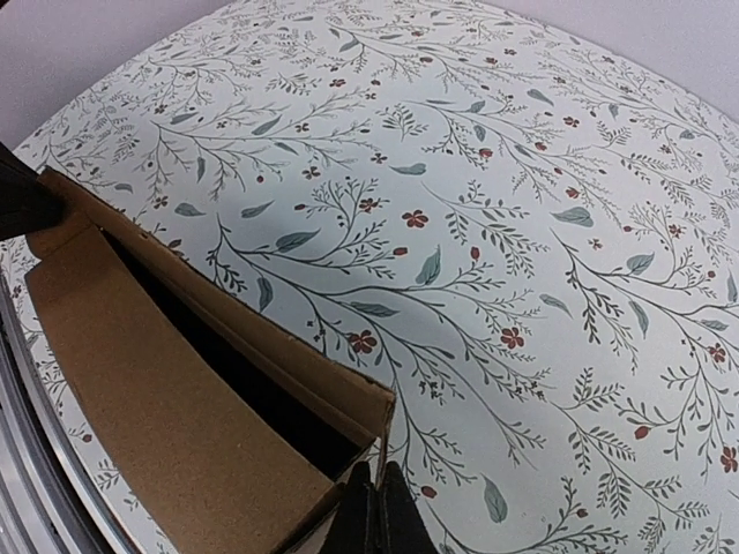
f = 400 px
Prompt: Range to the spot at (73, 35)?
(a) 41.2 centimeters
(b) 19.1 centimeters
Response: (a) 41.2 centimeters

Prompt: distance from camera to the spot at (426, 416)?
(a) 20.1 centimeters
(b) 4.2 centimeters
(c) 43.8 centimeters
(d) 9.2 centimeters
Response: (a) 20.1 centimeters

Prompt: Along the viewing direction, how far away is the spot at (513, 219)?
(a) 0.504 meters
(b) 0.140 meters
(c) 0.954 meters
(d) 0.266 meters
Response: (d) 0.266 meters

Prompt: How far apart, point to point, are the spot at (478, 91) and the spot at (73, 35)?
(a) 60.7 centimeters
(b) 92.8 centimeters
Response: (a) 60.7 centimeters

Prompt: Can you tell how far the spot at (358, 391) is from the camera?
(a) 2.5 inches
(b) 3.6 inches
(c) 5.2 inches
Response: (b) 3.6 inches

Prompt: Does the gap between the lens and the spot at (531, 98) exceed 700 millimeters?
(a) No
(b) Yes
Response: (a) No

